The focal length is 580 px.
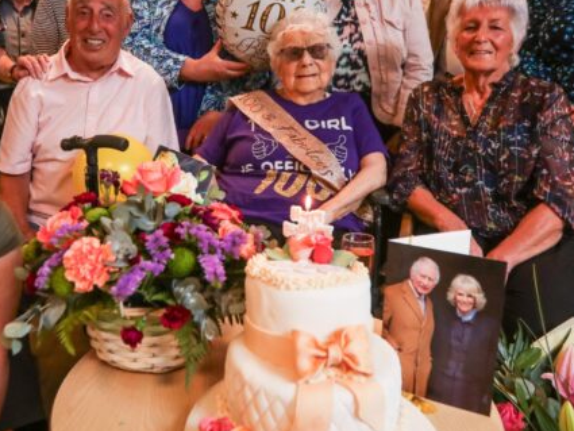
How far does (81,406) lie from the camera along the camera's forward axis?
0.99m

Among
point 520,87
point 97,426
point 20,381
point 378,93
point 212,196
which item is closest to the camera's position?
point 97,426

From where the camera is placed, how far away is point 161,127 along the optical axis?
2018 millimetres

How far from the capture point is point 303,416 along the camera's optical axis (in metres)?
0.78

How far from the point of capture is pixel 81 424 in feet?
3.09

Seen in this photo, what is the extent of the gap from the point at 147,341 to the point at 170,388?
0.09 m

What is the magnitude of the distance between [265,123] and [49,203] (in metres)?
0.79

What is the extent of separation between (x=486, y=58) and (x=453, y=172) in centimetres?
36

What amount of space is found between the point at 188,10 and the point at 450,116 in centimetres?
109

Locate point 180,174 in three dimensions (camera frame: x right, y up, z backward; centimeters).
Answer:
(-21, 8, -112)

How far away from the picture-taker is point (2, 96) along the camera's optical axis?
274cm

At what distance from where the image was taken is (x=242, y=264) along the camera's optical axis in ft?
3.68

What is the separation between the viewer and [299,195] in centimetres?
195

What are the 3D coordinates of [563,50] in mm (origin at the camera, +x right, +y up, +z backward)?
(1007, 609, -2170)

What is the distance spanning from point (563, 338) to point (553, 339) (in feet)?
0.15

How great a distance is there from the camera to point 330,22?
207 cm

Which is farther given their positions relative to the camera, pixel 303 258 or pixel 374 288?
pixel 374 288

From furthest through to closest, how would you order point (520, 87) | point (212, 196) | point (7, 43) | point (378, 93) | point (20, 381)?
point (7, 43) > point (378, 93) > point (520, 87) > point (20, 381) > point (212, 196)

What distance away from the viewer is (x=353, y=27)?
2.22 meters

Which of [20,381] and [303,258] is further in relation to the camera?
[20,381]

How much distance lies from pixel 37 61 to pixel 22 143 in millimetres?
305

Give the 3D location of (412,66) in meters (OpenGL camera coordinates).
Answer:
(0.49, 0.59, -2.28)

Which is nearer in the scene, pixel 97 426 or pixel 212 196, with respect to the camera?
pixel 97 426
